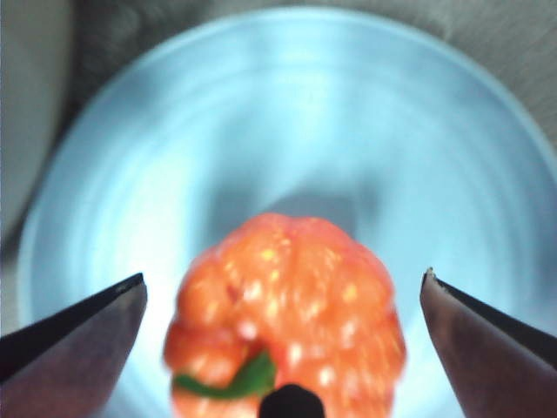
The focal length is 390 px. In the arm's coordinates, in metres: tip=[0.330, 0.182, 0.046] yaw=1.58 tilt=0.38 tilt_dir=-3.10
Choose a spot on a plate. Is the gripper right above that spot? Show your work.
Plate: pixel (278, 113)
Spot straight below the gripper: (285, 283)
Error right in the image ≈ -0.004 m
Error up in the image ≈ 0.065 m
Image right, in the arm's axes = (cos(yaw), sin(yaw)) = (cos(1.58), sin(1.58)) = (-0.009, 1.000)
Image up, in the arm's axes = (-sin(yaw), cos(yaw)) = (-1.000, -0.009)
Move = error right * image right + error up * image up = -0.004 * (-0.009, 1.000) + 0.065 * (-1.000, -0.009) = (-0.065, -0.005) m
Goal = tip + move = (0.330, 0.182) + (-0.065, -0.005) = (0.265, 0.177) m
Length of the move = sqrt((-0.065)^2 + (-0.005)^2) = 0.065 m
Lined up (within 0.02 m)? 0.065 >= 0.02, so no
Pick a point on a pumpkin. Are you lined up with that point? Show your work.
Pumpkin: pixel (292, 322)
Spot straight below the gripper: (285, 283)
Error right in the image ≈ 0.002 m
Error up in the image ≈ -0.007 m
Image right, in the arm's axes = (cos(yaw), sin(yaw)) = (cos(1.58), sin(1.58)) = (-0.009, 1.000)
Image up, in the arm's axes = (-sin(yaw), cos(yaw)) = (-1.000, -0.009)
Move = error right * image right + error up * image up = 0.002 * (-0.009, 1.000) + (-0.007) * (-1.000, -0.009) = (0.007, 0.002) m
Goal = tip + move = (0.330, 0.182) + (0.007, 0.002) = (0.337, 0.184) m
Length of the move = sqrt(0.007^2 + 0.002^2) = 0.007 m
Lined up (within 0.02 m)? 0.007 < 0.02, so yes
